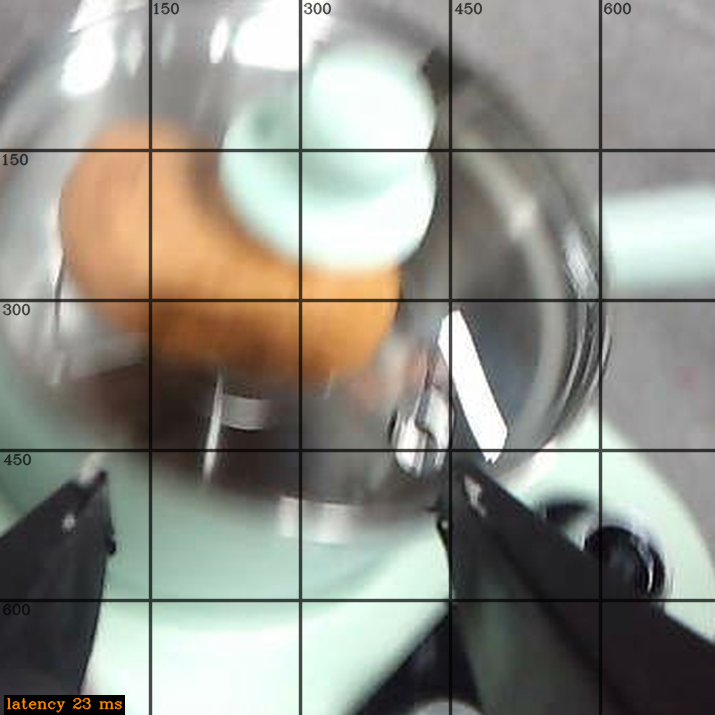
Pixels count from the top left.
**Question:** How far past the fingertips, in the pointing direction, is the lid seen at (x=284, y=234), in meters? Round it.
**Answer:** Roughly 0.08m ahead of the tips.

